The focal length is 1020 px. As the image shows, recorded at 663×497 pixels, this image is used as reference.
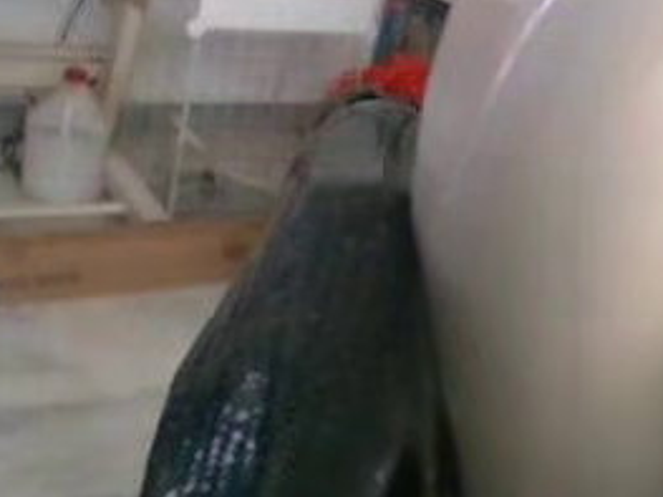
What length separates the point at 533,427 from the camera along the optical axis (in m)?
0.07

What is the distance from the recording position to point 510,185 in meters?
0.06

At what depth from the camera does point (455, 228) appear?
0.07 meters

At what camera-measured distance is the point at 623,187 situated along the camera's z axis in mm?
61

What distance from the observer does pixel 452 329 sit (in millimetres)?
68
